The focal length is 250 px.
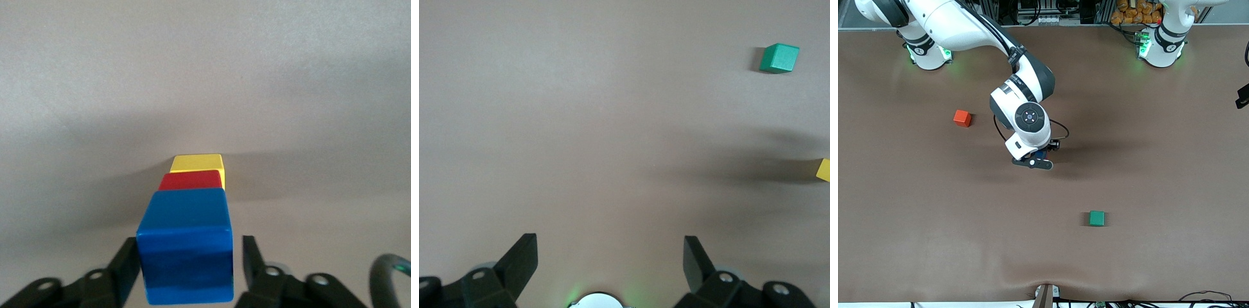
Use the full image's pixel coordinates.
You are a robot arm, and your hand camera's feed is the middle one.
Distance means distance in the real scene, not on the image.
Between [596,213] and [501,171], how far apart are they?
0.274 metres

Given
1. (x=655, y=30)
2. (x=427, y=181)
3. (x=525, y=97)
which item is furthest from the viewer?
(x=427, y=181)

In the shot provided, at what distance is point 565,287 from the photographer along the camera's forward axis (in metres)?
0.723

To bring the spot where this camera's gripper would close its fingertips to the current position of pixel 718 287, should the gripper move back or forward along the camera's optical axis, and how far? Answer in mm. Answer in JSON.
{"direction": "back", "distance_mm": 66}

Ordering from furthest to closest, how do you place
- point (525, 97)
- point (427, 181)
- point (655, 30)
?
point (427, 181), point (525, 97), point (655, 30)

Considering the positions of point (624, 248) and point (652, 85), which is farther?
point (624, 248)

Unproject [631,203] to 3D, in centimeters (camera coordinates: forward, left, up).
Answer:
(65.6, -1.3, -12.4)

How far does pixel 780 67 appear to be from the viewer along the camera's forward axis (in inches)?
20.66

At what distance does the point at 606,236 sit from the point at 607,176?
175 mm

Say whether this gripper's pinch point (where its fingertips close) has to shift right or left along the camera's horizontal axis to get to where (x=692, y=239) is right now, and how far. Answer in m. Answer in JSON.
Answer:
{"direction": "right", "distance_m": 0.054}

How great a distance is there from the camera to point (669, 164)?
0.629 metres

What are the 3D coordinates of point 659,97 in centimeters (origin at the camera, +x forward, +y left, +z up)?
(59.2, -8.0, 14.0)

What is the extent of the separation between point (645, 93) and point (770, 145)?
1.097 feet

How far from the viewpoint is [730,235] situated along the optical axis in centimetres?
67.0

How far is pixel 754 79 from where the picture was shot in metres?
0.578

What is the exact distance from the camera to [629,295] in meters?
0.724

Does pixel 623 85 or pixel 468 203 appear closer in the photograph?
pixel 623 85

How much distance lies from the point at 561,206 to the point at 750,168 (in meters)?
0.501

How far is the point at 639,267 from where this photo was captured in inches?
27.57

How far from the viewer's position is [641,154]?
625mm

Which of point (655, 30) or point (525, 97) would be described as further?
point (525, 97)

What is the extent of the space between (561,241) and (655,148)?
0.365 meters

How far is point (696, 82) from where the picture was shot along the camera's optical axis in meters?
0.582

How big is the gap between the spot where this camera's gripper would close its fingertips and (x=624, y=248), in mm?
556

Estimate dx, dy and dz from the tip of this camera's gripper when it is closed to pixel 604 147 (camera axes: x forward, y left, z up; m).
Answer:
(0.459, 0.043, 0.086)

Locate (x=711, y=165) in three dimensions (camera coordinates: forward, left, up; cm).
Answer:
(62.8, -21.5, -2.3)

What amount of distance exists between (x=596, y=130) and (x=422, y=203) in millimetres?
523
